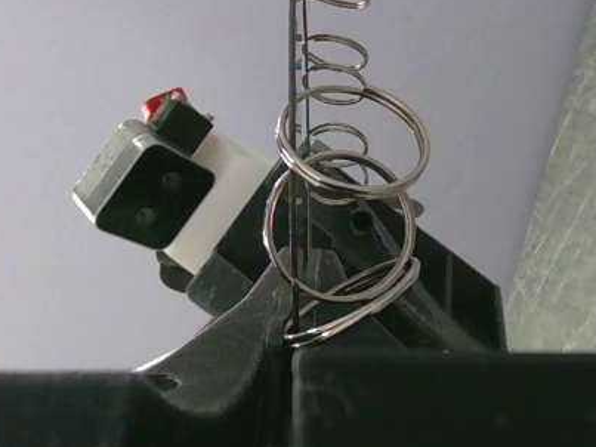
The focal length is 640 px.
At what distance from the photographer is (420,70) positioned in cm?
74.1

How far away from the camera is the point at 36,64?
29.98 inches

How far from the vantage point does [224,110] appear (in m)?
0.77

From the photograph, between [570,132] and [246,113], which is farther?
[246,113]

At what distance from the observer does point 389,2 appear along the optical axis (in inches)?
28.55

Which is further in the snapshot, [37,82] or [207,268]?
[37,82]

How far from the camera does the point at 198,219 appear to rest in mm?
281

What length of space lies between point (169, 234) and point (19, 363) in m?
0.68

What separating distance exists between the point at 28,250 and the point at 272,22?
0.41 m

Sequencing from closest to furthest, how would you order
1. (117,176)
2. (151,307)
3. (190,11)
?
(117,176), (190,11), (151,307)

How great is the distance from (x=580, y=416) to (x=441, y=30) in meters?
0.75

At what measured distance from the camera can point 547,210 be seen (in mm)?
710

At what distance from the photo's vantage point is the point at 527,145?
2.481 ft

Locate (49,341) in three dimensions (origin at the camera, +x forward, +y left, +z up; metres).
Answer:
(0.850, 0.317, -0.149)

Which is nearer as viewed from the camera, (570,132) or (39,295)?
(570,132)

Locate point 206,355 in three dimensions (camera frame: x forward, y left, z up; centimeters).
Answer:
(8.6, 1.2, -1.7)

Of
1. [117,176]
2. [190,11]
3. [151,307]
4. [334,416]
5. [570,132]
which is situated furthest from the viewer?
[151,307]

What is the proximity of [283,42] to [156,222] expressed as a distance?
0.52 m

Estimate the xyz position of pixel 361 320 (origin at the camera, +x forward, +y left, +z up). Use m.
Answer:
(0.096, -0.010, -0.014)

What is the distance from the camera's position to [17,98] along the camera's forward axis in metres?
0.77

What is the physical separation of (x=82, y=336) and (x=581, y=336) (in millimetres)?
598

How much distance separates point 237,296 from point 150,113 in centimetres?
8.2

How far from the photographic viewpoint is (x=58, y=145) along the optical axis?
0.79m
